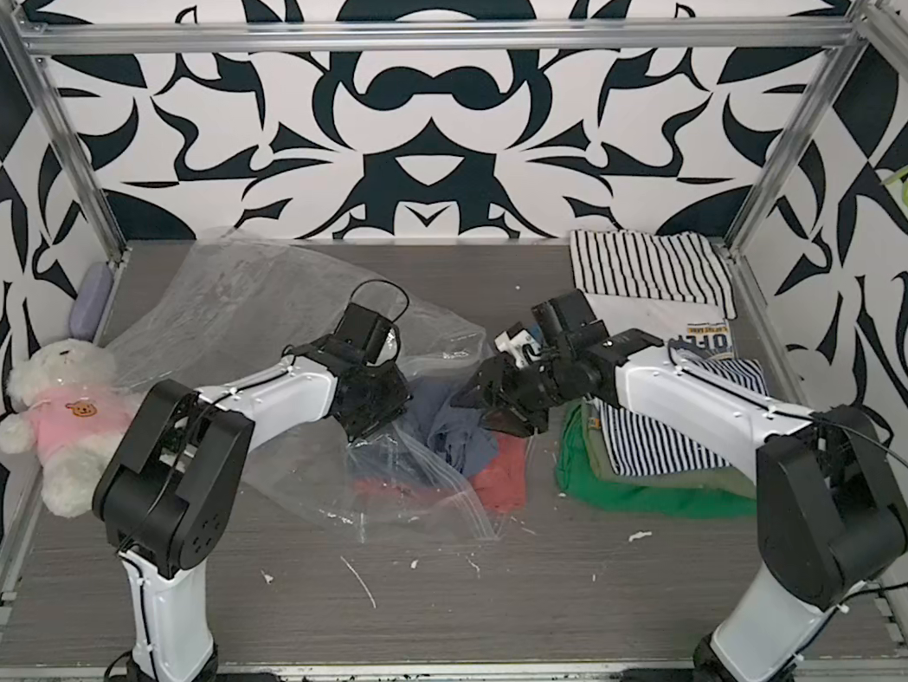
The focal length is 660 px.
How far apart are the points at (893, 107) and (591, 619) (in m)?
0.792
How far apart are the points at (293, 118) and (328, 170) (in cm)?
11.4
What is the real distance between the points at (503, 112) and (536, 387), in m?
0.497
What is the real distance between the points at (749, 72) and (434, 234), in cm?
57.3
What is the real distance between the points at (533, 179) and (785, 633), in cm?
79.9
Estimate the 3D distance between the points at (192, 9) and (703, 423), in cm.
84.6
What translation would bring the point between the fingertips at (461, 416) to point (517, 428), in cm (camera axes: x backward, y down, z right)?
5.7, 0.6, 6.3
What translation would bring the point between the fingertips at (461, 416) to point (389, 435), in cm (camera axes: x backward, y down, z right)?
-2.6, 3.0, -9.7
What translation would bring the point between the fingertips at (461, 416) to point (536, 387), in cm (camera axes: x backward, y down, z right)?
9.3, -4.9, 8.0
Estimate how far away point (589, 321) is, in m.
0.743
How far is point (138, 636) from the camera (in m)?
0.611
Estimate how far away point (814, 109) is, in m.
1.024
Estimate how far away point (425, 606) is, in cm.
82.9
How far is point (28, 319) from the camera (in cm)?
99.8
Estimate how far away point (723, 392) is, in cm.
57.1
